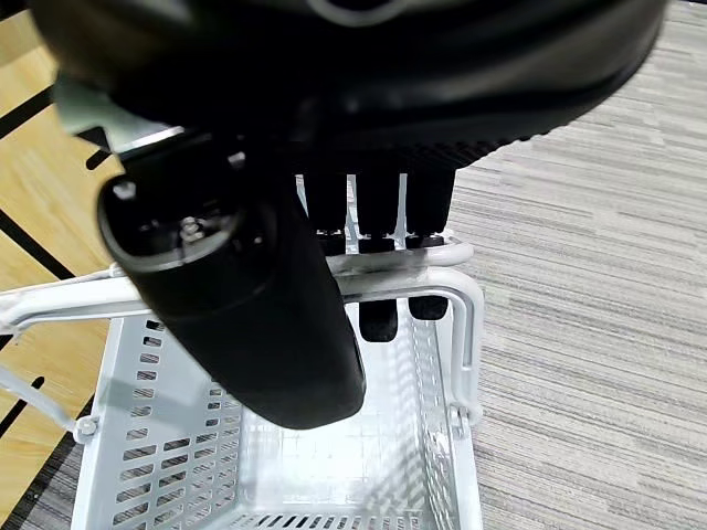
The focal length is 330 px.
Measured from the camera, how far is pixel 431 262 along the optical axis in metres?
0.100

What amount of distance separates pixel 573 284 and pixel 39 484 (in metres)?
1.066

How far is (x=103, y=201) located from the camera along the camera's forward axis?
63 mm

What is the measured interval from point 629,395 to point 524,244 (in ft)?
1.262

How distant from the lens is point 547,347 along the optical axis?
0.670 metres

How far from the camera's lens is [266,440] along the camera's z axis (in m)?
0.380

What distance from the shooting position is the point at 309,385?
87mm

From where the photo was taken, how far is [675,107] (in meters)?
1.156

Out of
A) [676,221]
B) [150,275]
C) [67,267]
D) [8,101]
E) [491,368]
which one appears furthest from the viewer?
[676,221]

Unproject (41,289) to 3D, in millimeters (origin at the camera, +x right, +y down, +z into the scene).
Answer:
(-134, 6, 142)

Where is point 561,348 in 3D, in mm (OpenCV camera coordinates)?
(419, 145, 667)

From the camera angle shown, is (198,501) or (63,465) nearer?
(198,501)

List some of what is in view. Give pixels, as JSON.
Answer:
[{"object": "handle", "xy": [408, 266]}]

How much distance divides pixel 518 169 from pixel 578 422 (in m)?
0.728

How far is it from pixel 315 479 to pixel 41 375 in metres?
0.421

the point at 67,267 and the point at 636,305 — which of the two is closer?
the point at 67,267

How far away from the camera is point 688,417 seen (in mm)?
571

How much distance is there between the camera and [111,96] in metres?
0.051
